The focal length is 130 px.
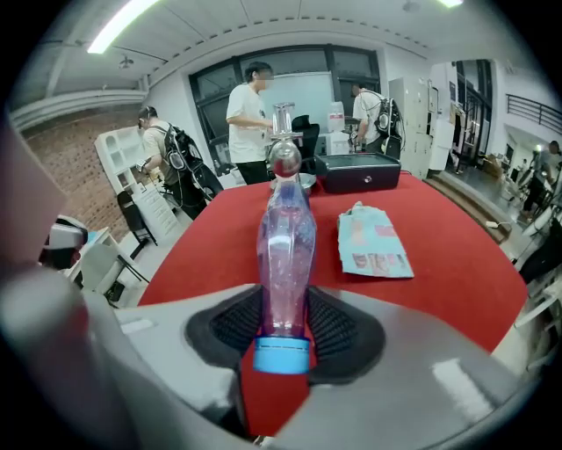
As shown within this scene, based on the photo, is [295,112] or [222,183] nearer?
[295,112]

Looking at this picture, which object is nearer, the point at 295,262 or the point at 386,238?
the point at 295,262

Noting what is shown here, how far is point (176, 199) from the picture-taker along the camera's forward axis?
1.068 metres

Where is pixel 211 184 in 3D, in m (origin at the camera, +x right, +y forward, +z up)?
(-0.752, 1.236, 0.377)

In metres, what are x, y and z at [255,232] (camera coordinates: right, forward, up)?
(-0.062, 0.273, -0.024)

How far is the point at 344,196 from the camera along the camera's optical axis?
1.082 feet

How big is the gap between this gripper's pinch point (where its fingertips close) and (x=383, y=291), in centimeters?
14.0

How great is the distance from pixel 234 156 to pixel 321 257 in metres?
1.177

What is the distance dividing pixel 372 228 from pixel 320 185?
0.234m

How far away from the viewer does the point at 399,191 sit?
311mm

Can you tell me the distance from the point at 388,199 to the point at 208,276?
0.434m

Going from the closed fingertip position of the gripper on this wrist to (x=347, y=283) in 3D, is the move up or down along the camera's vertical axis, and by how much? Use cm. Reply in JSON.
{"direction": "down", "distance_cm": 2.9}

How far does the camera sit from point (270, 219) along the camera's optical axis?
121mm

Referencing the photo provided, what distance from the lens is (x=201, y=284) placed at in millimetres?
185

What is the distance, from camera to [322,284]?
0.162m

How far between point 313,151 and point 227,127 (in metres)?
1.838

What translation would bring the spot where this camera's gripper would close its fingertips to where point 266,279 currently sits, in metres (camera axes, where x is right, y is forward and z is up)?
(-0.008, -0.004, 0.005)

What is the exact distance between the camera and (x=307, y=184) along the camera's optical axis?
36.4 centimetres

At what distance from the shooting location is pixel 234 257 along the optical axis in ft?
0.741

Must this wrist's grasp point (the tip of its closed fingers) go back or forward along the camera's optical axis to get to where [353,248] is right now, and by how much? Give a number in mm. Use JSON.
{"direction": "forward", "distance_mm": 76}

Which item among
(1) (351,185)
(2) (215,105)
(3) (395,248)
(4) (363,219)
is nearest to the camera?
(3) (395,248)

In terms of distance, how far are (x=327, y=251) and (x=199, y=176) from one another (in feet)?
4.340

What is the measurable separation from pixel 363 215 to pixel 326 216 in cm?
7.6

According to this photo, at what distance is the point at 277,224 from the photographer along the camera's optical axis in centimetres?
11.7

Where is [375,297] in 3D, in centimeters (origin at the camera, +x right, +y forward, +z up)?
(11.2, 13.2, -9.5)

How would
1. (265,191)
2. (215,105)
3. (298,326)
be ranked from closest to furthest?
1. (298,326)
2. (265,191)
3. (215,105)

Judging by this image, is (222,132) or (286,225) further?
(222,132)
